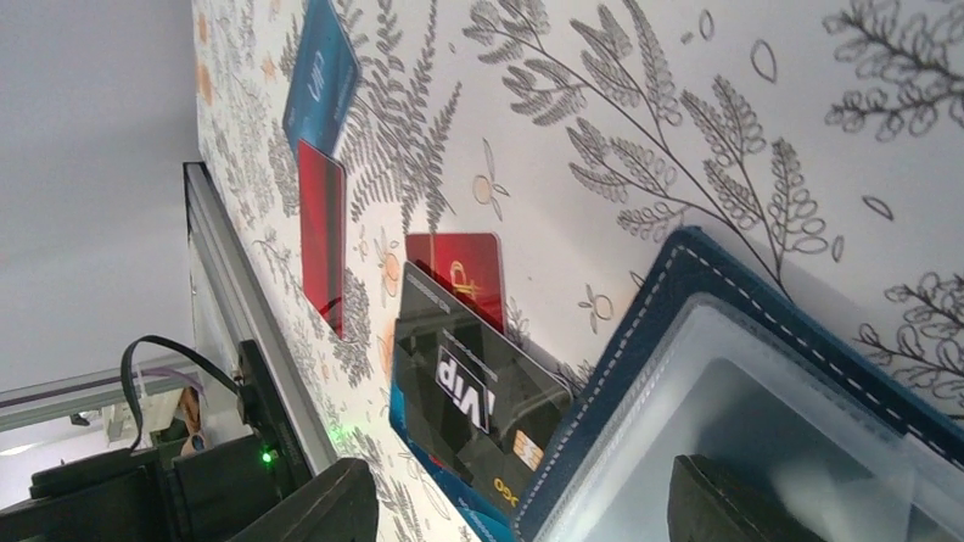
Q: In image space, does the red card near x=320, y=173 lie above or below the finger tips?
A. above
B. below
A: A.
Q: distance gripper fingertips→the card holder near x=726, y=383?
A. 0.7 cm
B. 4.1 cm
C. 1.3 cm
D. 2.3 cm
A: B.
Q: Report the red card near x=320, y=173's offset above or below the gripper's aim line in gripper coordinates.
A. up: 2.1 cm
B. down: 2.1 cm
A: A.
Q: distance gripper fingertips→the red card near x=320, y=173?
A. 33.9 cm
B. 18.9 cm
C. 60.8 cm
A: B.
